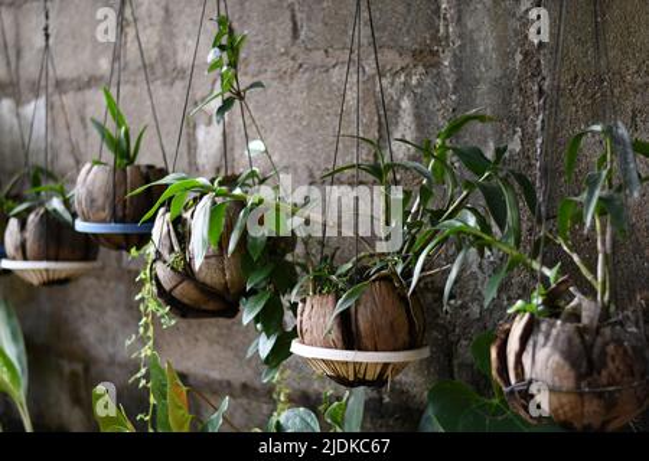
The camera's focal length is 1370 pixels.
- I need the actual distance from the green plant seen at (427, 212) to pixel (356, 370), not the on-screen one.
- 0.9 ft.
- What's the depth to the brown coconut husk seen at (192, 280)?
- 7.0 ft.
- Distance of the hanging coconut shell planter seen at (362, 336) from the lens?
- 6.4 ft.
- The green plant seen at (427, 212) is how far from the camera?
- 6.7 ft.
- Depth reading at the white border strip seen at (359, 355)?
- 6.4 ft.
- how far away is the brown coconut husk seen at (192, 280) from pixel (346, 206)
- 1.1 ft.
